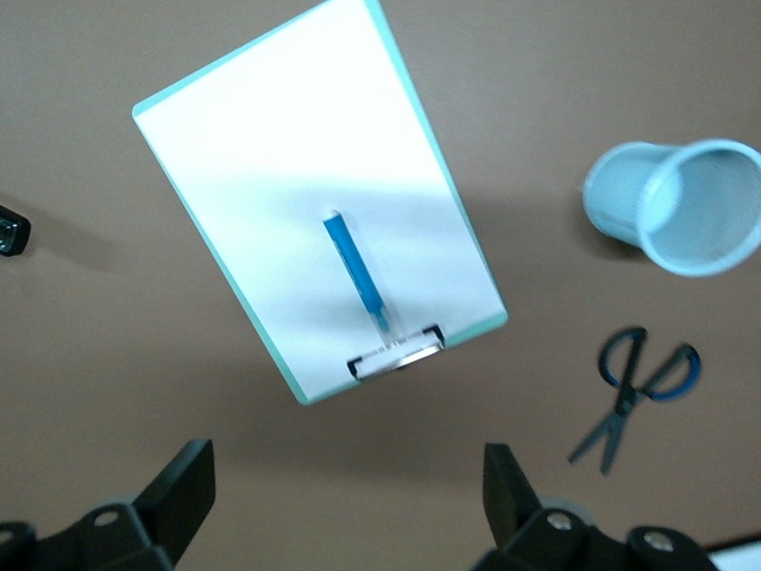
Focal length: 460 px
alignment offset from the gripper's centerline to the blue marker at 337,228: 2.7 centimeters left / 8.2 centimeters up.
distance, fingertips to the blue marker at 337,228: 25.9 centimeters.
